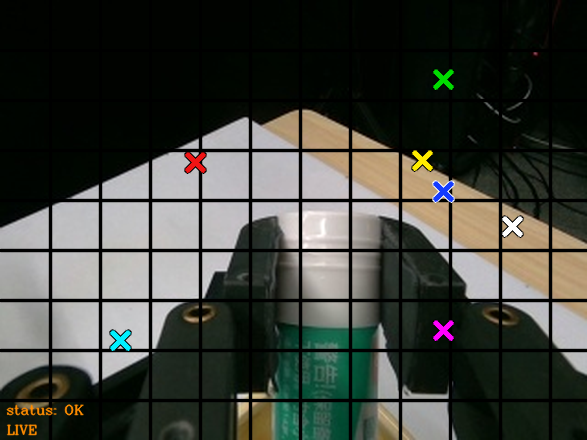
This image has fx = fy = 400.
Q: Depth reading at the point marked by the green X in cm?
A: 131.7 centimetres
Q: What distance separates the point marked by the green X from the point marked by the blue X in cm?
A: 103.7 centimetres
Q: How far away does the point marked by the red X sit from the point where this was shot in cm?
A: 49.3 centimetres
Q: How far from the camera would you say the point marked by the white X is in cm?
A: 38.3 centimetres
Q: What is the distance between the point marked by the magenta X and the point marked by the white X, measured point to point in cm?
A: 36.6 centimetres
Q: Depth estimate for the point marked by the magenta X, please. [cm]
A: 6.7 centimetres
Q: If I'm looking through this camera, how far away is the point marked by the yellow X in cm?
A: 152.8 centimetres
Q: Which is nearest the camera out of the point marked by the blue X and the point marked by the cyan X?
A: the point marked by the cyan X
